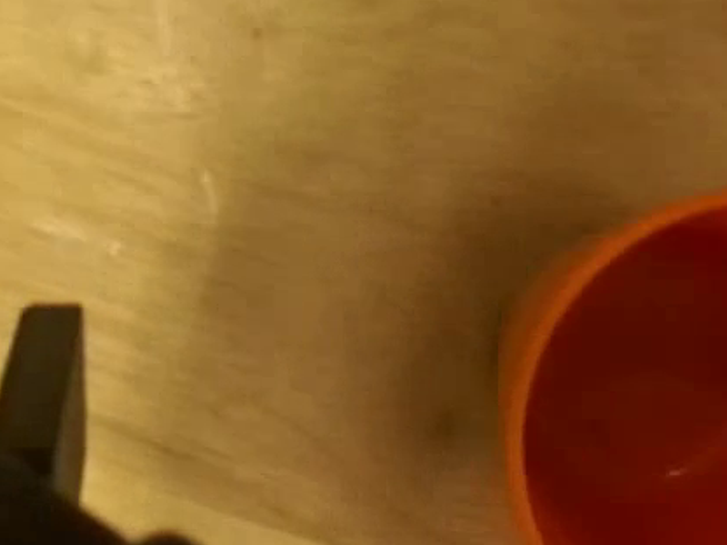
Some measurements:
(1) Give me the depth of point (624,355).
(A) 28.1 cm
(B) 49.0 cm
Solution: (A) 28.1 cm
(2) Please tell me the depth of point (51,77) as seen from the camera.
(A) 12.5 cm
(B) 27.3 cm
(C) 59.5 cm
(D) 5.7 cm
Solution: (B) 27.3 cm
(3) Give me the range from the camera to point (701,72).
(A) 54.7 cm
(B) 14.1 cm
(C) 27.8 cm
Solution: (C) 27.8 cm
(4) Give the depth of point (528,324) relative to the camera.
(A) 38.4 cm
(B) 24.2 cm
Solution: (B) 24.2 cm
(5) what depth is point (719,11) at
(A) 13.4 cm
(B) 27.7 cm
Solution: (B) 27.7 cm
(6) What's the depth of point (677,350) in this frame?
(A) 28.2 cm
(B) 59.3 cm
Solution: (A) 28.2 cm
